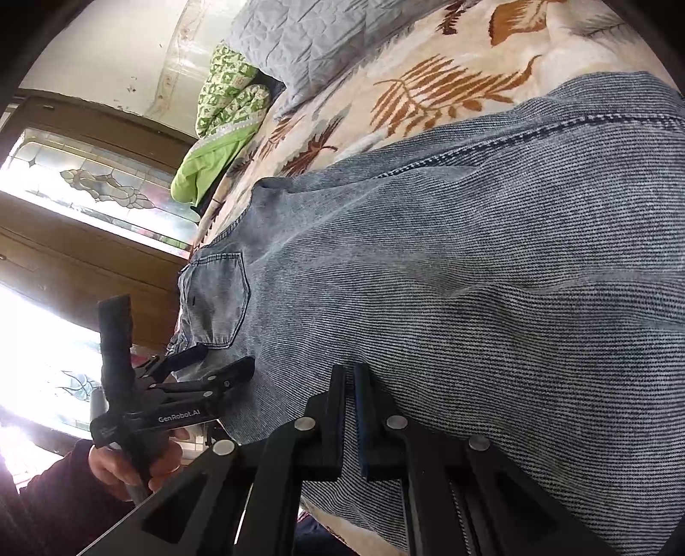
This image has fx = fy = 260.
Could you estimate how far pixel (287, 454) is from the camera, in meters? 0.063 meters
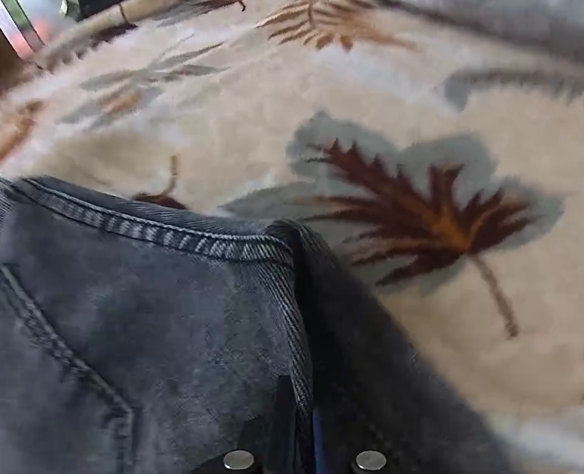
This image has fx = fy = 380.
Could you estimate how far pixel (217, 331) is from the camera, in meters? 0.134 meters
